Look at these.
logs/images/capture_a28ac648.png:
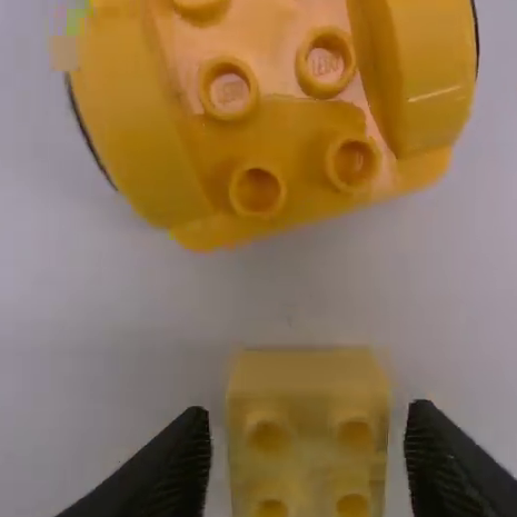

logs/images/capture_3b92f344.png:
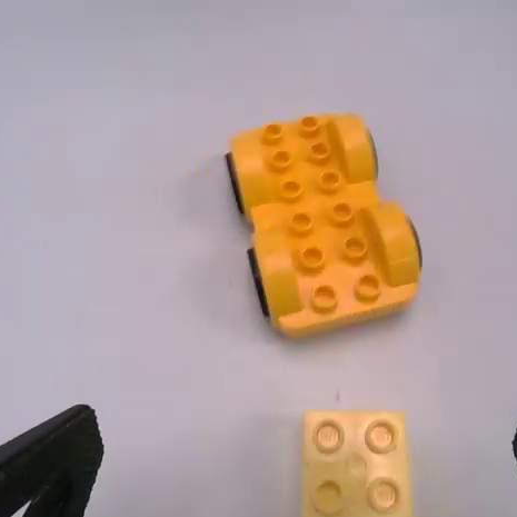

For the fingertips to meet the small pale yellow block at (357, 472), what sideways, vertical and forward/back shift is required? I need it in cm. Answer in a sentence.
The three-part move needed to put the fingertips on the small pale yellow block at (357, 472) is 1.4cm right, 3.6cm down and 1.8cm forward.
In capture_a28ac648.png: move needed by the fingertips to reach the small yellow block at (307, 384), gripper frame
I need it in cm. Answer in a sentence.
To touch the small yellow block at (307, 384), the robot must shift its gripper 0.1cm left, 1.5cm up and 0.3cm back.
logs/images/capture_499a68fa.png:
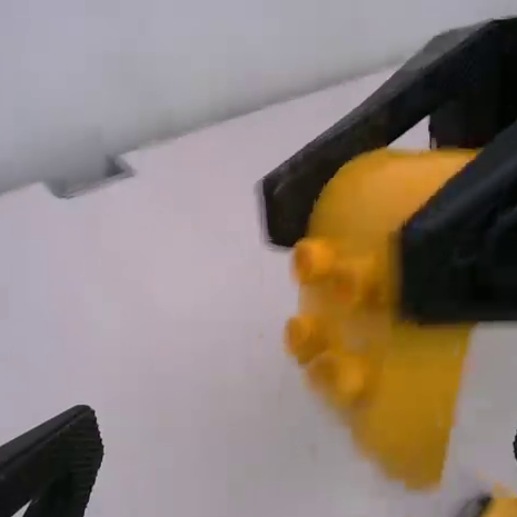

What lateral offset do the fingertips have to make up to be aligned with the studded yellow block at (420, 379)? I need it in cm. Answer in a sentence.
The side-to-side move that centers the gripper on the studded yellow block at (420, 379) is 1.9cm right.
